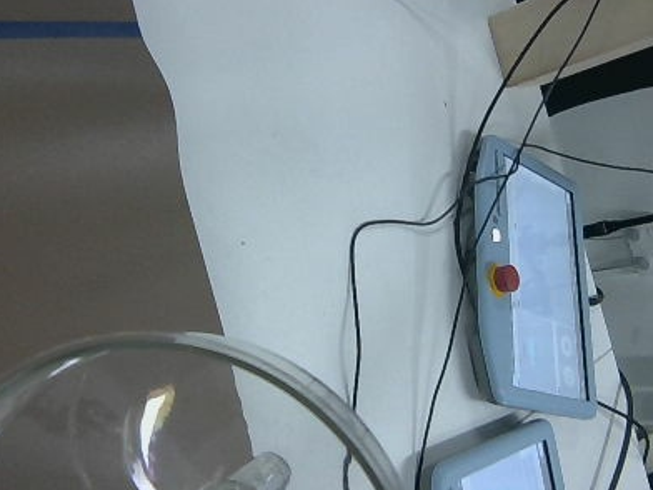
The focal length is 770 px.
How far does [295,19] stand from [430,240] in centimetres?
25.7

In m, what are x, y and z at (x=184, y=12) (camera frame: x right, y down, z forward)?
(-0.113, -0.184, 0.610)

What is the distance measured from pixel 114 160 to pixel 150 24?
0.647 feet

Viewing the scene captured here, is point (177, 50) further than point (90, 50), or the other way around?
point (177, 50)

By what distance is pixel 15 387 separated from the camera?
0.217m

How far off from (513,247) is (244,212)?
1.134ft

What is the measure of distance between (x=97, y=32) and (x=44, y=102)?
0.187 feet

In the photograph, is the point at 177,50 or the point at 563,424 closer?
the point at 177,50

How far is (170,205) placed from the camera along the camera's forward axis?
1.481 ft

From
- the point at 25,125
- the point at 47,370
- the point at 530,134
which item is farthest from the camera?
the point at 530,134

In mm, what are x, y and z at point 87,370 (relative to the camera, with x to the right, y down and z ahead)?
(-67, 35, 223)

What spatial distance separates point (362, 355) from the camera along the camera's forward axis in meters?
0.691

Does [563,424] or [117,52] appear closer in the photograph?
[117,52]

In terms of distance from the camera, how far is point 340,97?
28.62 inches

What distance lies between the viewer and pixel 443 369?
76.6 centimetres

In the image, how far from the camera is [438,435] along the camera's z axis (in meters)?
0.746

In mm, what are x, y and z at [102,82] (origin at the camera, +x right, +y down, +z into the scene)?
(-125, -91, 435)

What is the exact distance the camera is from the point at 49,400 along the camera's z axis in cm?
22.0

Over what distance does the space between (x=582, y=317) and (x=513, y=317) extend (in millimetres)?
152

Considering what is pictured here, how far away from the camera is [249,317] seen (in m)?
0.608

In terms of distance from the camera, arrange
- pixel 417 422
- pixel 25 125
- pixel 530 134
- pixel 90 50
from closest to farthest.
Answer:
pixel 25 125, pixel 90 50, pixel 417 422, pixel 530 134

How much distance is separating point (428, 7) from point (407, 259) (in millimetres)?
302

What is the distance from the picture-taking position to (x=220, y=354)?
207 millimetres
